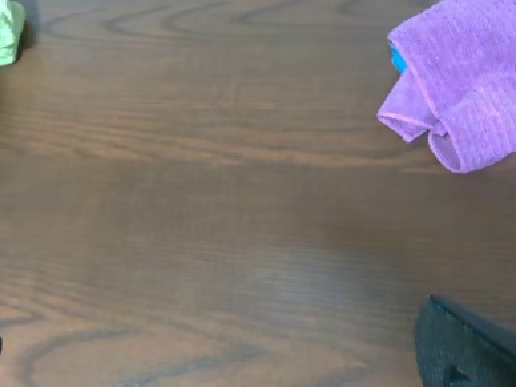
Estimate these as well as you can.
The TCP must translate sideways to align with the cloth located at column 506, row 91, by 273 mm to the right.
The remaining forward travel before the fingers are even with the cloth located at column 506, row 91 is 310 mm.
